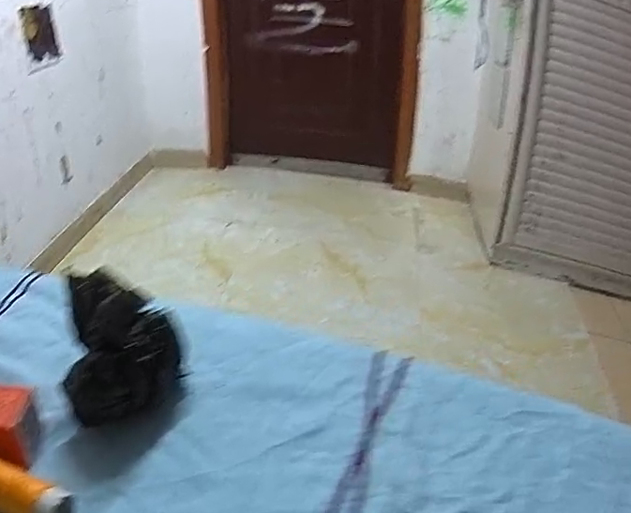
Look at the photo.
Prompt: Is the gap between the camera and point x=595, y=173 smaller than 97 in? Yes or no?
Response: Yes

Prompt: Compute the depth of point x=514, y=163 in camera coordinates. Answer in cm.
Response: 190.2 cm

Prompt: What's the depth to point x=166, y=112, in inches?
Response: 101.5 in

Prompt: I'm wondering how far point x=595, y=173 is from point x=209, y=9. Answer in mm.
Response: 1629 mm

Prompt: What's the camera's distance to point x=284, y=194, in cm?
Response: 242.3 cm

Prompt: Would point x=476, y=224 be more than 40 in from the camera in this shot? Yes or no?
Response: Yes

